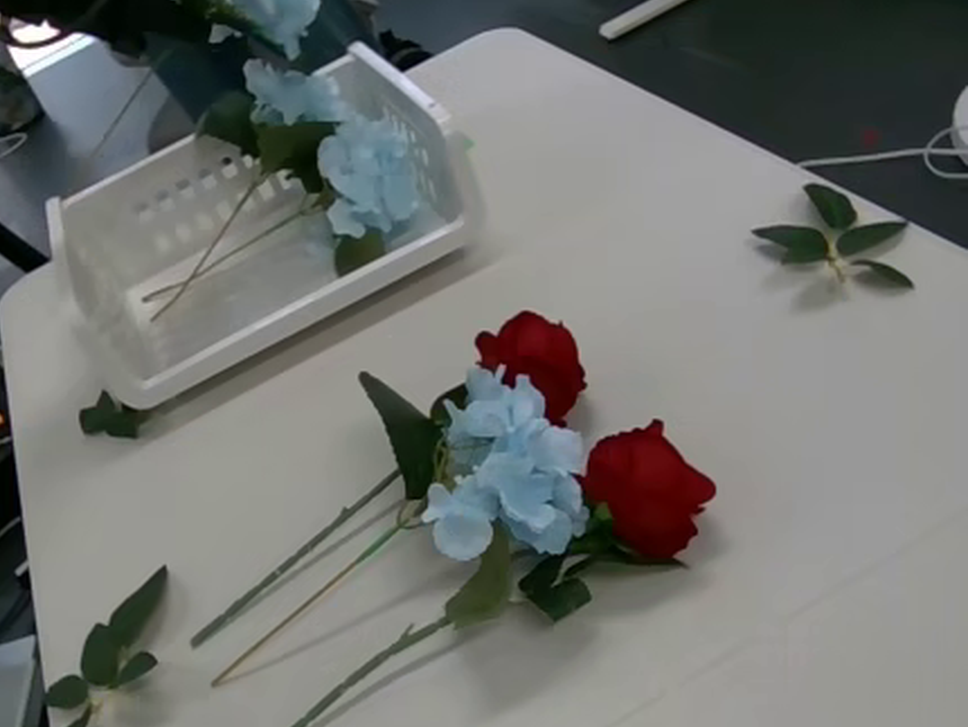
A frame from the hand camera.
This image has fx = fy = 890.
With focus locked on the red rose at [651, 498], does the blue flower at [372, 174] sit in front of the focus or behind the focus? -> behind the focus
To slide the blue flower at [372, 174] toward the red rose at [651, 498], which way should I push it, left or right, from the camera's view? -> right
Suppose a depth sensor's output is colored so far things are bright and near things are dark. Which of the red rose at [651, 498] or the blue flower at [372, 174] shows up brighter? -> the blue flower
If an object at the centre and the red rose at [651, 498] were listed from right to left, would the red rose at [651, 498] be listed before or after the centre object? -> before
